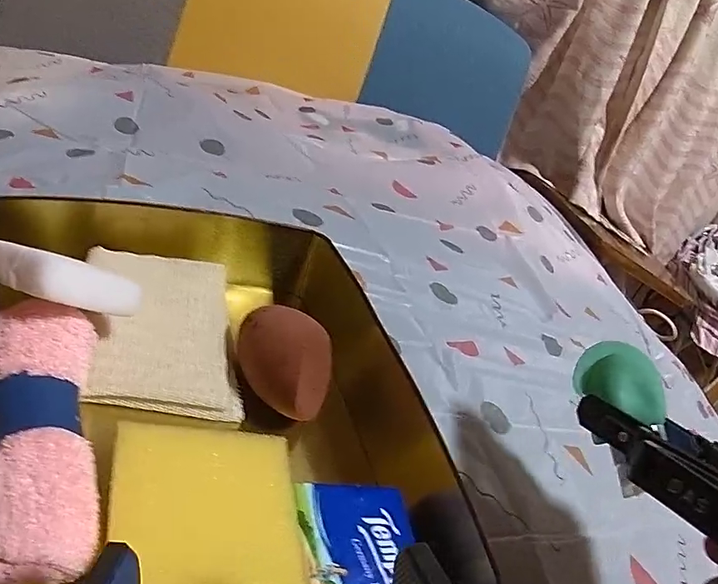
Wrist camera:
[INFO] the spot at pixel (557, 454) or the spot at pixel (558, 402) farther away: the spot at pixel (558, 402)
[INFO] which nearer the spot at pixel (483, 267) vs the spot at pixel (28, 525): the spot at pixel (28, 525)
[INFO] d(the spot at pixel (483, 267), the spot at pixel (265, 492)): 18.8 inches
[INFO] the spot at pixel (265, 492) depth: 7.0 inches
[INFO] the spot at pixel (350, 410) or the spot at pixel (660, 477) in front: the spot at pixel (660, 477)
